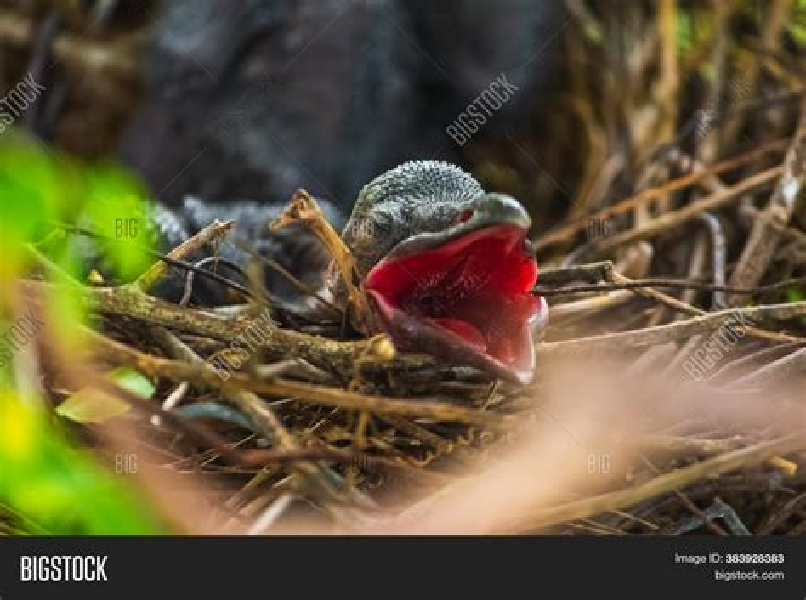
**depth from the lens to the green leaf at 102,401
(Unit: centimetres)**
27.4 centimetres.

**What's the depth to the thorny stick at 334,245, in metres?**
0.313 metres.

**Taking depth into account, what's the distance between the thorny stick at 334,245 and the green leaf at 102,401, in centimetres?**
6.2 centimetres.

